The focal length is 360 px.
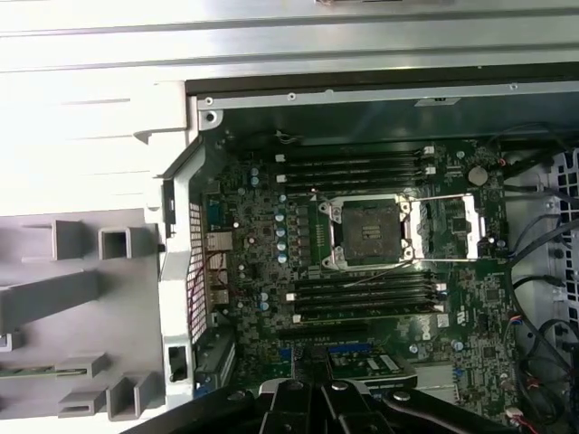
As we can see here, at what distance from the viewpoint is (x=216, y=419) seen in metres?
0.095

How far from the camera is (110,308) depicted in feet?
1.216

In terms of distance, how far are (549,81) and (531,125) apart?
13.2cm

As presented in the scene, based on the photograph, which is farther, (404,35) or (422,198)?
(404,35)

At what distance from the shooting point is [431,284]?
358 mm

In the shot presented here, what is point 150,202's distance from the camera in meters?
0.226

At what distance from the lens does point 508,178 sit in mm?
388

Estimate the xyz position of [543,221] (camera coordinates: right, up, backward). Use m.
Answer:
(0.274, 0.000, -0.381)

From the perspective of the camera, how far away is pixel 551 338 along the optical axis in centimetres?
38.3

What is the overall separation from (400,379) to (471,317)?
12.6 cm

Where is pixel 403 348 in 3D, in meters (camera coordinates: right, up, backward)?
(0.117, -0.130, -0.363)

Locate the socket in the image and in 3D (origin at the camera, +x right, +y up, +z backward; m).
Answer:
(370, 231), at (0.083, -0.010, -0.363)

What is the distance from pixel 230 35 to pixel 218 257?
241 mm

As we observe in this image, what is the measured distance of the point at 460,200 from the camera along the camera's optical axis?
1.210 ft

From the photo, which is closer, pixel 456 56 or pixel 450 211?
pixel 450 211

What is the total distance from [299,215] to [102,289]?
219mm

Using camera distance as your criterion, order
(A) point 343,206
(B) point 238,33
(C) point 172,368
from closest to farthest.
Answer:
1. (C) point 172,368
2. (A) point 343,206
3. (B) point 238,33

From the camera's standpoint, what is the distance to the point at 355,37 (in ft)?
1.280
